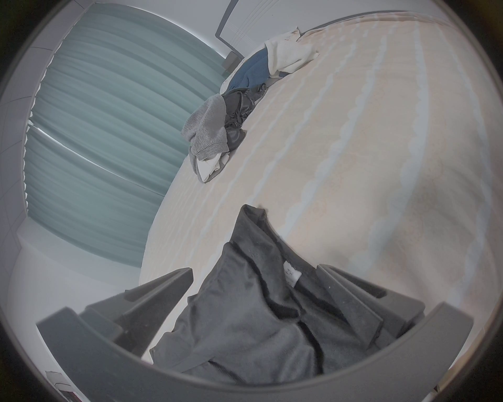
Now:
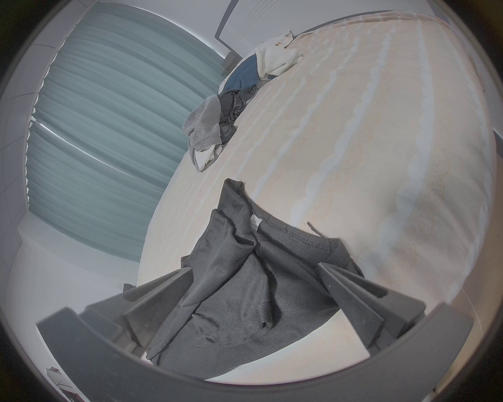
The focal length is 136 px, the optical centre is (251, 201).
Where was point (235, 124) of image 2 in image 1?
[243, 128]
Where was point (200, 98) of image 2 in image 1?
[200, 100]
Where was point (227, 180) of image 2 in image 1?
[244, 207]
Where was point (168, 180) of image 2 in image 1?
[168, 185]
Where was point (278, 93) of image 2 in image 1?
[297, 93]
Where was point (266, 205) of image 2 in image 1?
[306, 251]
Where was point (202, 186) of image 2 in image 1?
[206, 202]
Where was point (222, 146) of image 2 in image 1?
[228, 154]
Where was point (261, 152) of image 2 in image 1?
[288, 168]
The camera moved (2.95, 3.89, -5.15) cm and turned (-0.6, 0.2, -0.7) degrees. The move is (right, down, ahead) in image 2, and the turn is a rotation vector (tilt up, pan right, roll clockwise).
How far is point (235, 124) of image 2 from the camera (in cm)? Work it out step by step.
In image 1: (243, 128)
Lens distortion: too large to triangulate
Depth by eye ≈ 39.2 cm
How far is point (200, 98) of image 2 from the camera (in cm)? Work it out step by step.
In image 1: (200, 100)
Lens distortion: too large to triangulate
Depth by eye ≈ 119.7 cm
